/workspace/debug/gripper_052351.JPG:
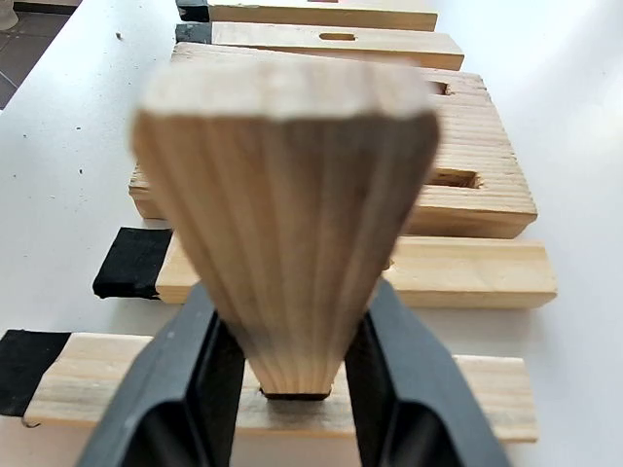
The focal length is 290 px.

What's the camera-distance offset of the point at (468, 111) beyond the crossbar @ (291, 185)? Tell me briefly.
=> Depth-wise, the point at (468, 111) exceeds the crossbar @ (291, 185) by 15.3 centimetres.
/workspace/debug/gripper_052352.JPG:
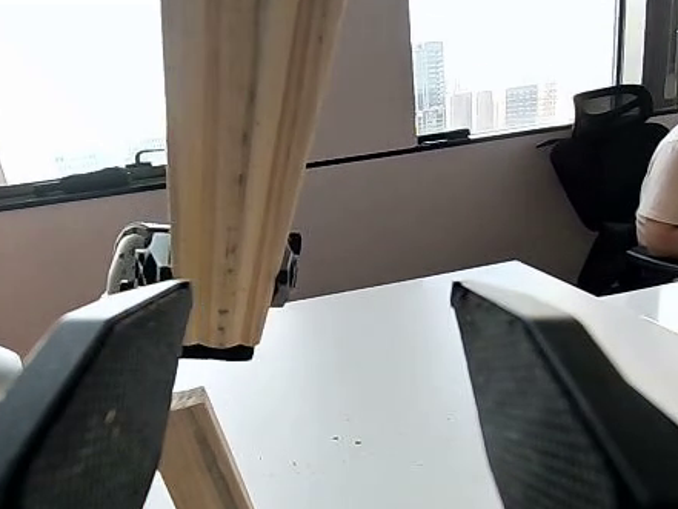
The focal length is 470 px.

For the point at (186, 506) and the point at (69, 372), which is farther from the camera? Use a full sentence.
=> Of the point at (186, 506) and the point at (69, 372), the camera is farther from the point at (186, 506).
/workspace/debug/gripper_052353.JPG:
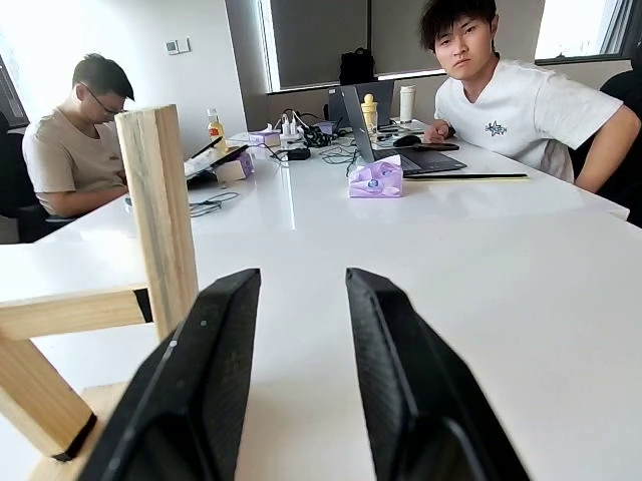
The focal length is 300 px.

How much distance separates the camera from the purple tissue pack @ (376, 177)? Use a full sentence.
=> The purple tissue pack @ (376, 177) appears at a camera distance of 67.4 centimetres.
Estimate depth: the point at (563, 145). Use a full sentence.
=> The distance between the lens and the point at (563, 145) is 85.1 centimetres.
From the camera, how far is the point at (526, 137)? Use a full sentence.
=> Looking through the camera, the point at (526, 137) is about 87.4 centimetres away.
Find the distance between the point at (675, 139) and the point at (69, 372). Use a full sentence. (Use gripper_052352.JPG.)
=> The vector from the point at (675, 139) to the point at (69, 372) has a length of 147.7 centimetres.
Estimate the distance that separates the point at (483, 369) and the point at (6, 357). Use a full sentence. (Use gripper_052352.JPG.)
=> The point at (483, 369) and the point at (6, 357) sit about 41.9 centimetres from each other.
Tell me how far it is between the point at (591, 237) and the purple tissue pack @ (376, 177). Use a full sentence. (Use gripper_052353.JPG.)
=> The segment joining the point at (591, 237) and the purple tissue pack @ (376, 177) has a length of 38.1 centimetres.
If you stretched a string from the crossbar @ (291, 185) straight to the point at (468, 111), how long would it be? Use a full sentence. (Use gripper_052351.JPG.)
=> The real-world distance between the crossbar @ (291, 185) and the point at (468, 111) is approximately 20.6 centimetres.
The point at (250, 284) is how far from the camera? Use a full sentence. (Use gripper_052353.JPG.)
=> By my estimate, the point at (250, 284) is 9.1 centimetres from the camera.
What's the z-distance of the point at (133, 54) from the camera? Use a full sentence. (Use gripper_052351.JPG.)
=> The distance between the lens and the point at (133, 54) is 23.7 centimetres.
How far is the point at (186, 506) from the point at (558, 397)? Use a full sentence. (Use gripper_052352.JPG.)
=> The actual distance between the point at (186, 506) and the point at (558, 397) is close to 20.8 centimetres.
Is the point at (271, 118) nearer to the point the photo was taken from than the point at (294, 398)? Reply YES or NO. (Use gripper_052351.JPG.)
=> YES.
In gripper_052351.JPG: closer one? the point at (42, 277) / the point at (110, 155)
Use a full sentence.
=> Of the point at (42, 277) and the point at (110, 155), the lower depth value goes to the point at (42, 277).
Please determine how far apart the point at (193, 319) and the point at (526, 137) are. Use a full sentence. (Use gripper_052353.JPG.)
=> The Euclidean distance from the point at (193, 319) to the point at (526, 137) measures 109.0 centimetres.
